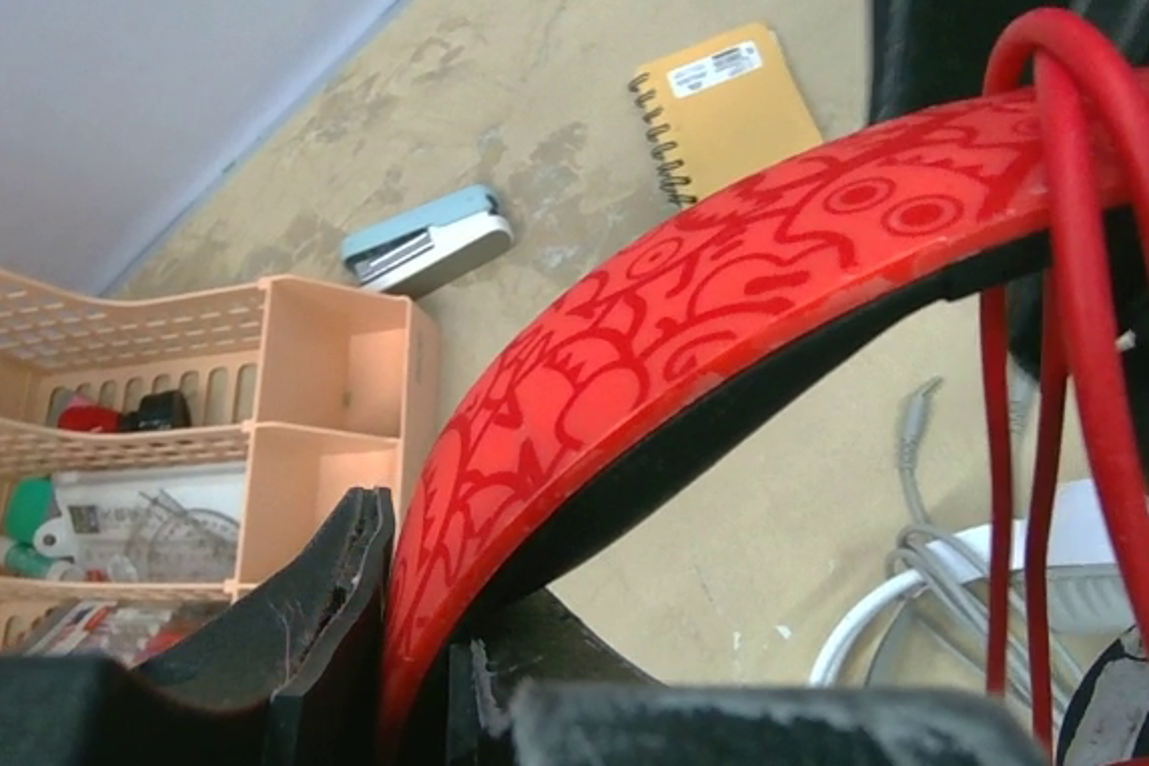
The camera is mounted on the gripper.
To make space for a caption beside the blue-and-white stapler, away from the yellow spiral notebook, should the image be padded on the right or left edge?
Left.
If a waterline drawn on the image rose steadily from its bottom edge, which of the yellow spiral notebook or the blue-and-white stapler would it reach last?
The yellow spiral notebook.
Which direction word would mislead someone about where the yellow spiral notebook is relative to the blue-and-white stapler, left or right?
Left.
